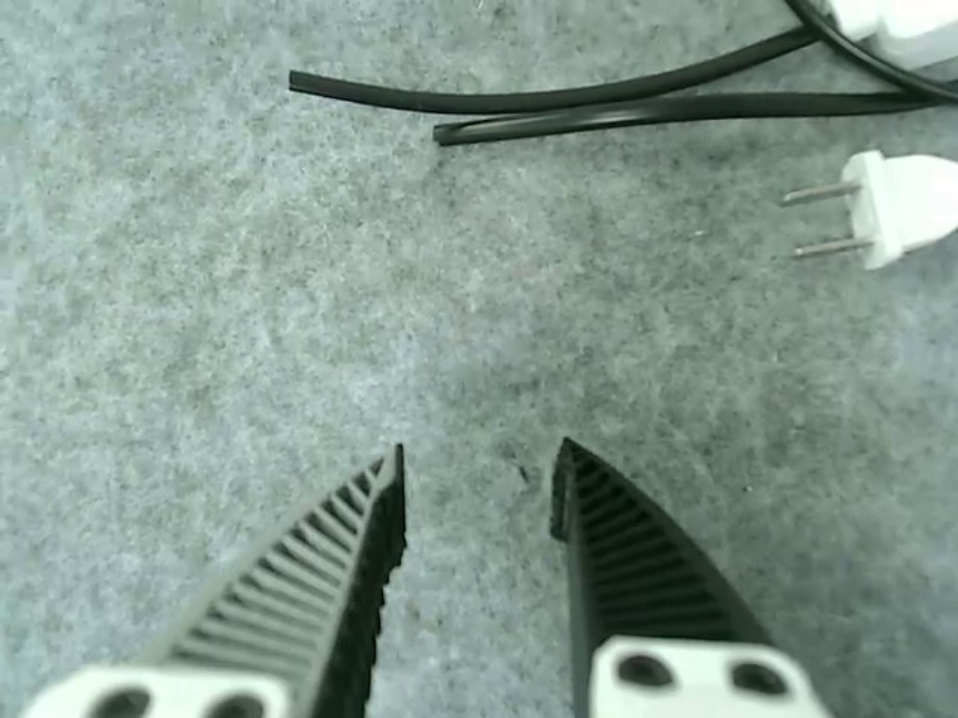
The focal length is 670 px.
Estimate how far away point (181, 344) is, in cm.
17.7
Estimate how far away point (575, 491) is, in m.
0.121
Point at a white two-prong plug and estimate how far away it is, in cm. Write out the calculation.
Location: (903, 198)
Edge pixels: (870, 151), (870, 268)
Size in pixels = 268 - 151 = 117 px
True size ≈ 2.5 cm
Distance = focal length · true size / size in pixels = 670 · 2.5 / 117 = 14.3 cm
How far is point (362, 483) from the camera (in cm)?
11.6
